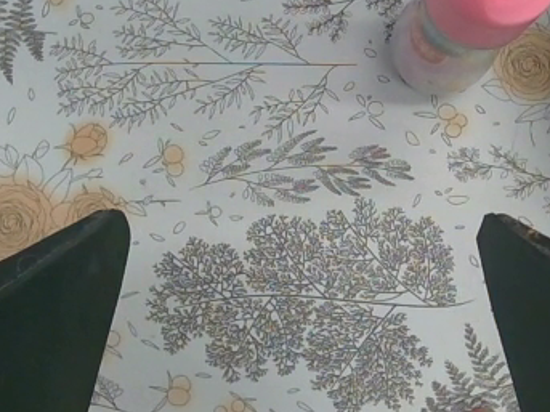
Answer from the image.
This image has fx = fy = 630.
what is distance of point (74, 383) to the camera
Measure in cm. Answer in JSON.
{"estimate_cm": 12.5}
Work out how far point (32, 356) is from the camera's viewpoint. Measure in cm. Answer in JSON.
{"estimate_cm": 10.6}
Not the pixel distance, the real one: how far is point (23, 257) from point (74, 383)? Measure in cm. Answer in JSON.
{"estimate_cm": 2.7}
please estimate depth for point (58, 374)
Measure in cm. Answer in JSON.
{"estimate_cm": 11.6}
